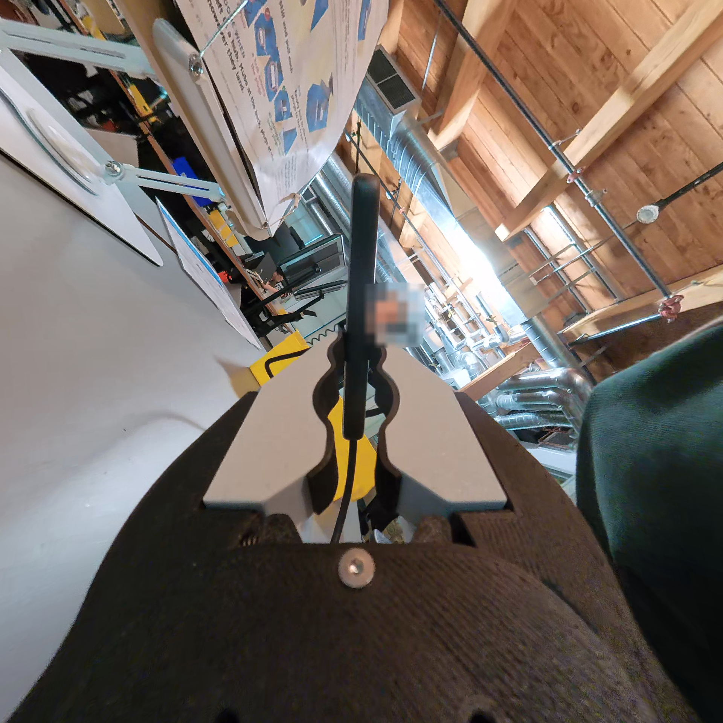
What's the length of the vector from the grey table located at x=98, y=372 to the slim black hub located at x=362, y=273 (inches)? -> About 6.1 in
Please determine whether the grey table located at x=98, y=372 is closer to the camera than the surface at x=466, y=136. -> Yes
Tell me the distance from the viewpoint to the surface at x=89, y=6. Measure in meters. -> About 2.711 m
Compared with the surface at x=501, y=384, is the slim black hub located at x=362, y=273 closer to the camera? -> Yes
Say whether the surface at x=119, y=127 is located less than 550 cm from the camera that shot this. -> Yes
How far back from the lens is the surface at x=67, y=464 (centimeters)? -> About 11.7 cm
